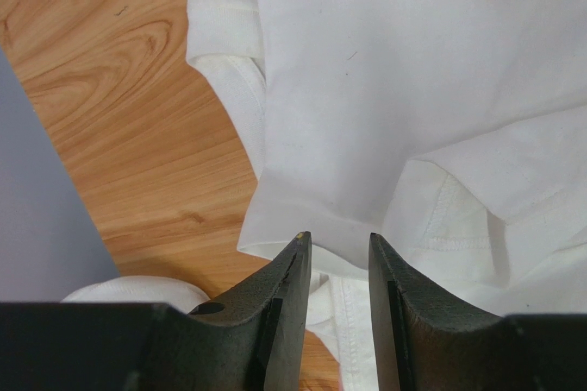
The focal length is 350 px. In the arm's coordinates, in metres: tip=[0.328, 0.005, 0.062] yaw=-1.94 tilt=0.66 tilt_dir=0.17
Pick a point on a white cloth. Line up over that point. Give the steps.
White cloth: at (461, 125)
Where the gripper would land: (370, 212)
Offset right in the image ~ 0.041 m
Offset up in the image ~ 0.047 m
Image right, in the arm's axes = (cos(yaw), sin(yaw)) = (cos(-1.94), sin(-1.94)) = (-0.361, -0.933)
Image up, in the arm's axes = (-sin(yaw), cos(yaw)) = (0.933, -0.361)
Move = offset right * image right + offset up * image up = 0.041 * (-0.361, -0.933) + 0.047 * (0.933, -0.361) = (0.029, -0.055) m
Goal = tip + move = (0.328, 0.005) + (0.029, -0.055) = (0.357, -0.050) m
Distance to move = sqrt(0.029**2 + (-0.055)**2) = 0.062 m
Already lined up (within 0.02 m)? 0.062 >= 0.02, so no
